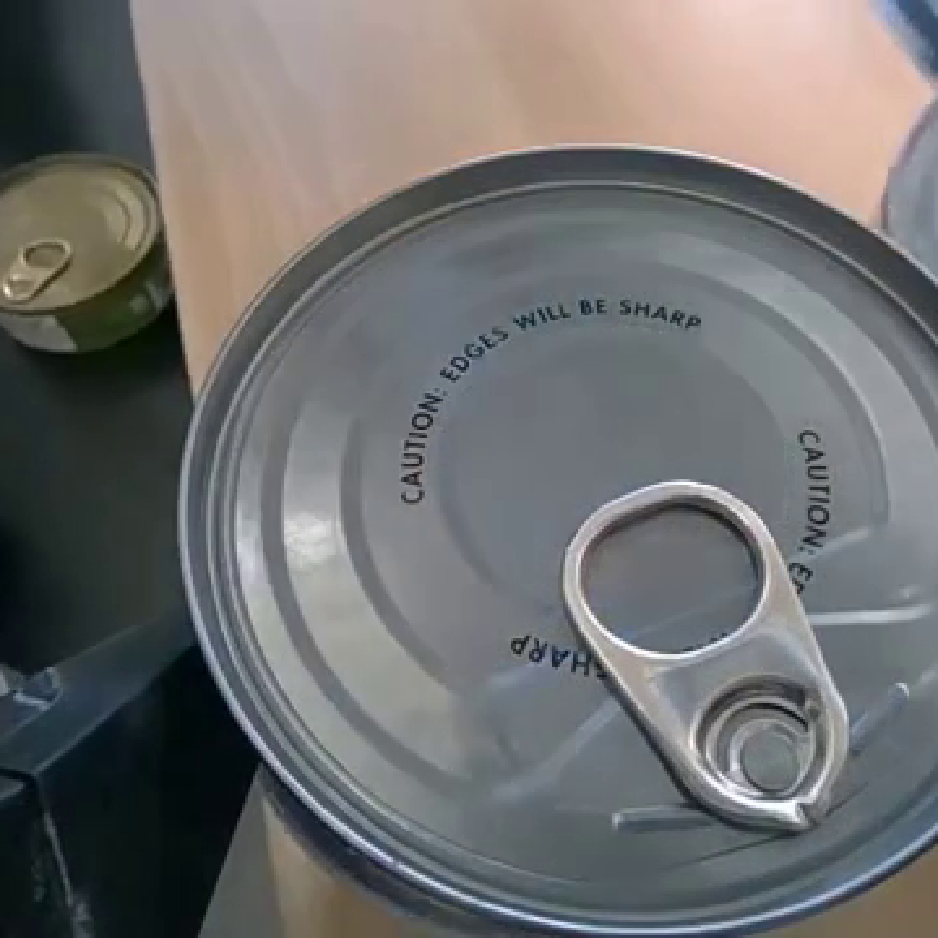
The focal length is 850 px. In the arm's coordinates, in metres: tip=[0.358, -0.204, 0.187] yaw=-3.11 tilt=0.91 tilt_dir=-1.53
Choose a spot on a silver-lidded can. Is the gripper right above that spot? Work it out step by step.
Silver-lidded can: at (611, 522)
Spot straight below the gripper: (611, 614)
Gap right in the picture ≈ -0.002 m
Gap up in the picture ≈ -0.001 m
Picture right, in the arm's axes = (cos(yaw), sin(yaw)) = (cos(-3.11), sin(-3.11)) = (-1.000, -0.032)
Picture up, in the arm's axes = (-sin(yaw), cos(yaw)) = (0.032, -1.000)
Move = gap right × picture right + gap up × picture up = -0.002 × (-1.000, -0.032) + (-0.001) × (0.032, -1.000) = (0.002, 0.001) m
Target = tip + move = (0.358, -0.204) + (0.002, 0.001) = (0.360, -0.203) m
Length of the move = √(0.002² + 0.001²) = 0.002 m
Lined up (within 0.02 m)? 0.002 < 0.02, so yes
